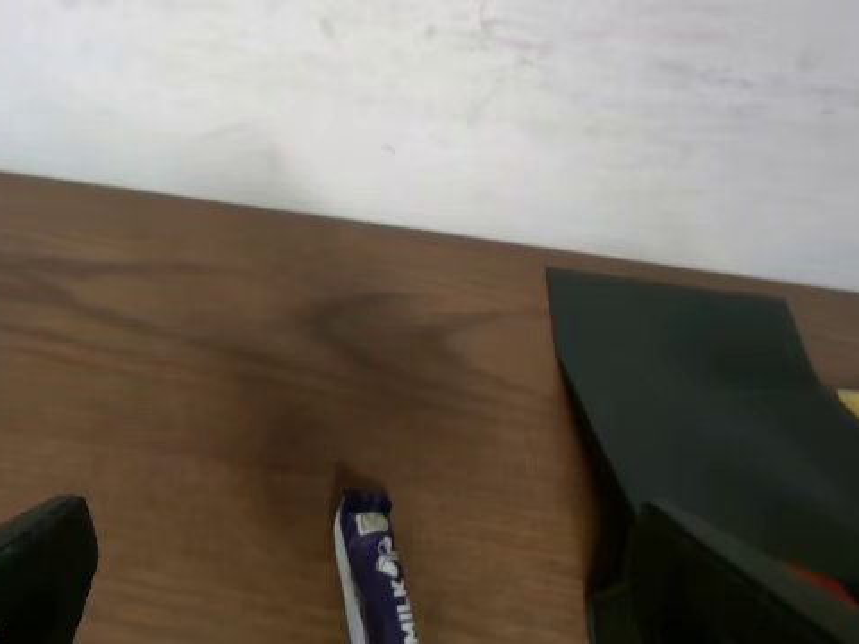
My fingers vs the dark blue chocolate bar: how far apart, left to right, in inches? Tell me briefly.
Estimate: 0.4 inches right.
In the direction the gripper is pointing, how far off is the dark blue chocolate bar, in inches? Tell me briefly.
Around 5.0 inches to go.
